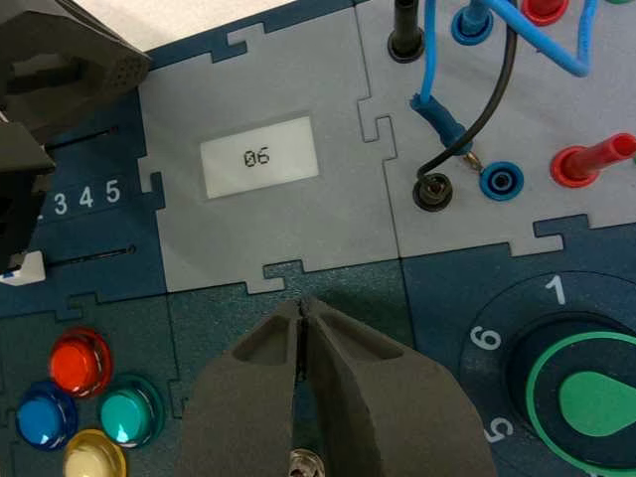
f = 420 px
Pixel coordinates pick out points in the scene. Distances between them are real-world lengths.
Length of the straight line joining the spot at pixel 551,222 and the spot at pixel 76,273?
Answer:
Around 0.195 m, point to point.
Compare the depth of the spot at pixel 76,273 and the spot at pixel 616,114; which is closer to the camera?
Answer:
Going with the spot at pixel 616,114.
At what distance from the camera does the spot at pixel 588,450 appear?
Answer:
Depth: 0.130 m.
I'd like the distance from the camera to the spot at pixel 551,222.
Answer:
Maybe 0.151 m.
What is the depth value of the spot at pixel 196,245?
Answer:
0.175 m.
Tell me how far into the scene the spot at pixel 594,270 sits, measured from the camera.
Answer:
Estimated at 0.149 m.
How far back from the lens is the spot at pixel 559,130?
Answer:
Around 0.151 m.
